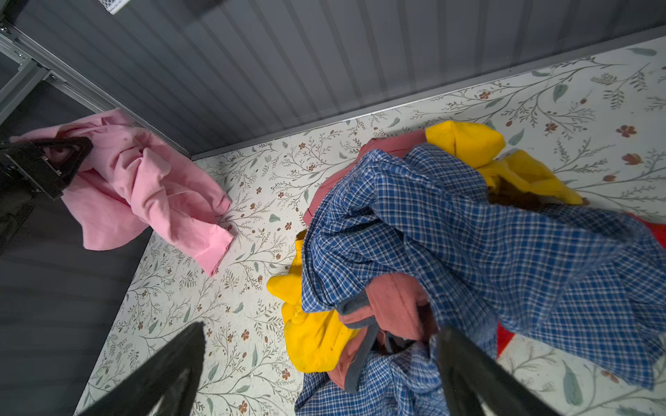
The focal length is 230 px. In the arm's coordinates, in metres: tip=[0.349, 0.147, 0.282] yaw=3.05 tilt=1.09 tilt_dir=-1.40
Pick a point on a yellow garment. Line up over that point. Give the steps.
Yellow garment: at (317, 337)
Going straight down, the gripper lands at: (399, 348)
Gap right in the picture ≈ -0.078 m
Gap up in the picture ≈ 0.011 m
Picture right, in the arm's axes = (cos(yaw), sin(yaw)) = (cos(3.05), sin(3.05)) = (-0.996, 0.091)
Picture up, in the arm's axes = (-sin(yaw), cos(yaw)) = (-0.091, -0.996)
Move = gap right × picture right + gap up × picture up = -0.078 × (-0.996, 0.091) + 0.011 × (-0.091, -0.996) = (0.077, -0.018) m
New position = tip + move = (0.349, 0.147) + (0.077, -0.018) = (0.426, 0.129) m
Length of the move = √(0.077² + (-0.018)²) = 0.079 m
Lined up already (within 0.02 m)? 0.079 ≥ 0.02, so no
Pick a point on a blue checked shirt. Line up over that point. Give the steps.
Blue checked shirt: at (563, 270)
Going straight down, the gripper lands at: (399, 348)
Gap right in the picture ≈ 0.122 m
Gap up in the picture ≈ 0.036 m
Picture right, in the arm's axes = (cos(yaw), sin(yaw)) = (cos(3.05), sin(3.05)) = (-0.996, 0.091)
Picture up, in the arm's axes = (-sin(yaw), cos(yaw)) = (-0.091, -0.996)
Move = gap right × picture right + gap up × picture up = 0.122 × (-0.996, 0.091) + 0.036 × (-0.091, -0.996) = (-0.125, -0.025) m
New position = tip + move = (0.349, 0.147) + (-0.125, -0.025) = (0.224, 0.122) m
Length of the move = √((-0.125)² + (-0.025)²) = 0.127 m
Lined up already (within 0.02 m)? 0.127 ≥ 0.02, so no
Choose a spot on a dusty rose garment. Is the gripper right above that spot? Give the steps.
Dusty rose garment: at (137, 185)
Going straight down, the gripper lands at: (399, 348)
Gap right in the picture ≈ -0.359 m
Gap up in the picture ≈ 0.219 m
Picture right, in the arm's axes = (cos(yaw), sin(yaw)) = (cos(3.05), sin(3.05)) = (-0.996, 0.091)
Picture up, in the arm's axes = (-sin(yaw), cos(yaw)) = (-0.091, -0.996)
Move = gap right × picture right + gap up × picture up = -0.359 × (-0.996, 0.091) + 0.219 × (-0.091, -0.996) = (0.338, -0.251) m
New position = tip + move = (0.349, 0.147) + (0.338, -0.251) = (0.687, -0.104) m
Length of the move = √(0.338² + (-0.251)²) = 0.421 m
Lined up (within 0.02 m)? 0.421 ≥ 0.02, so no
